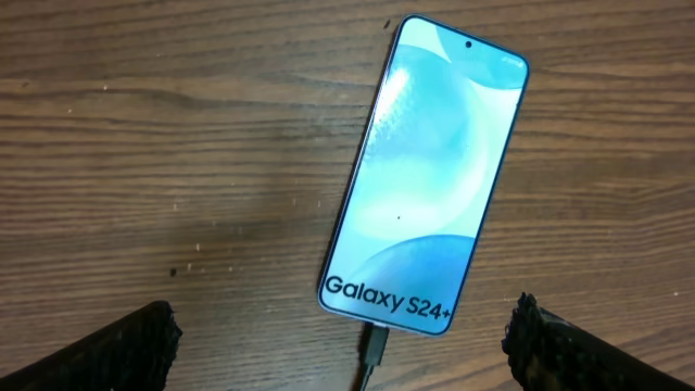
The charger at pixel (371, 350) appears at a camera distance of 18.7 cm.
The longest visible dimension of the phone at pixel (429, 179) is 15.6 cm.
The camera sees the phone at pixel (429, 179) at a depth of 18.2 cm.
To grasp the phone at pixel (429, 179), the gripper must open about 7.4 cm.
